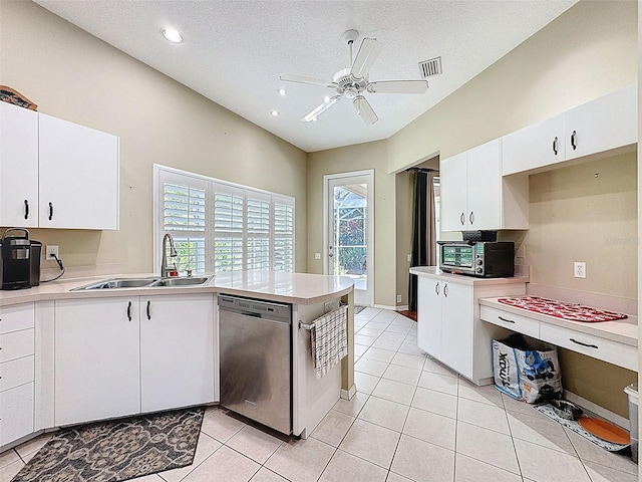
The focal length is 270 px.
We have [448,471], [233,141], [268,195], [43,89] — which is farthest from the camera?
[268,195]

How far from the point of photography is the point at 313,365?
1.75 meters

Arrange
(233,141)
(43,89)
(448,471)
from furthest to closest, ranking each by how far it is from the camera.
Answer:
(233,141) → (43,89) → (448,471)

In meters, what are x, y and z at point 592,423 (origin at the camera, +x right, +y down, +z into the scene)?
(1.81, 1.22, 1.83)

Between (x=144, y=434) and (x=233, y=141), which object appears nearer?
(x=144, y=434)

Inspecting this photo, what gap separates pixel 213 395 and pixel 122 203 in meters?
1.94

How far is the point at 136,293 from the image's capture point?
72.7 inches

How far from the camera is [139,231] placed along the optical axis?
2.74 metres

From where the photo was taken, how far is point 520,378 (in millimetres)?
2131

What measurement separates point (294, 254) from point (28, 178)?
373cm

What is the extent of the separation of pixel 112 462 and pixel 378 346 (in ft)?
8.32

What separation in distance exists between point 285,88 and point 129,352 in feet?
9.88

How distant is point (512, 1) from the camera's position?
2.02m

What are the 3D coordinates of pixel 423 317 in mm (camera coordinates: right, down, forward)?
(1115, 832, 2971)

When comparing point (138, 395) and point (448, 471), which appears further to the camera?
point (138, 395)

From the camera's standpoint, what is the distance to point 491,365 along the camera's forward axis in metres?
2.36

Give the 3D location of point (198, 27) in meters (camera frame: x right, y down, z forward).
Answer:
(-1.02, -1.78, 2.29)

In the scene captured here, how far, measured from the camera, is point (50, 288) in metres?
1.83

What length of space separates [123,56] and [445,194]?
3.53 metres

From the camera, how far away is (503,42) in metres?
2.45

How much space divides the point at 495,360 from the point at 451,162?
1.99m

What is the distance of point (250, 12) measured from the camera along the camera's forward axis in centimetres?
213
